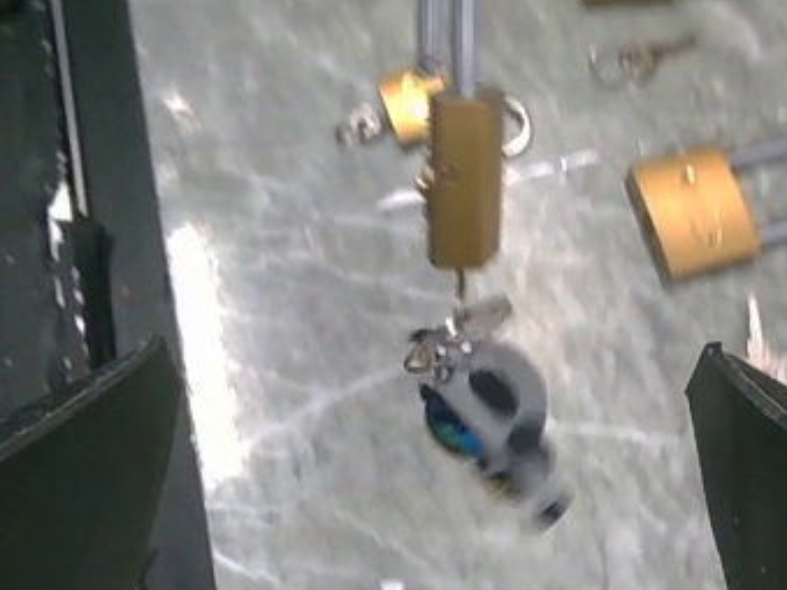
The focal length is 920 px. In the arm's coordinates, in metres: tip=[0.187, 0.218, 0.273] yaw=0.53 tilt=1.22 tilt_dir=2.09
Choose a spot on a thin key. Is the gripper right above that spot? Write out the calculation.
Thin key: pixel (634, 63)
Spot straight below the gripper: (452, 512)
Gap right in the image: about 0.092 m
Gap up in the image: about 0.220 m
Image right, in the arm's axes = (cos(yaw), sin(yaw)) = (cos(0.53), sin(0.53)) = (0.863, 0.506)
Image up, in the arm's axes = (-sin(yaw), cos(yaw)) = (-0.506, 0.863)
Move = gap right * image right + gap up * image up = 0.092 * (0.863, 0.506) + 0.220 * (-0.506, 0.863) = (-0.032, 0.236) m
Goal = tip + move = (0.187, 0.218) + (-0.032, 0.236) = (0.155, 0.454) m
Length of the move = sqrt((-0.032)^2 + 0.236^2) = 0.238 m
Lined up (within 0.02 m)? 0.238 >= 0.02, so no
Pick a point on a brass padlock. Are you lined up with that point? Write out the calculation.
Brass padlock: pixel (463, 175)
Spot straight below the gripper: (452, 512)
Gap right in the image: about 0.005 m
Gap up in the image: about 0.025 m
Image right, in the arm's axes = (cos(yaw), sin(yaw)) = (cos(0.53), sin(0.53)) = (0.863, 0.506)
Image up, in the arm's axes = (-sin(yaw), cos(yaw)) = (-0.506, 0.863)
Move = gap right * image right + gap up * image up = 0.005 * (0.863, 0.506) + 0.025 * (-0.506, 0.863) = (-0.008, 0.024) m
Goal = tip + move = (0.187, 0.218) + (-0.008, 0.024) = (0.179, 0.242) m
Length of the move = sqrt((-0.008)^2 + 0.024^2) = 0.025 m
Lined up (within 0.02 m)? 0.025 >= 0.02, so no
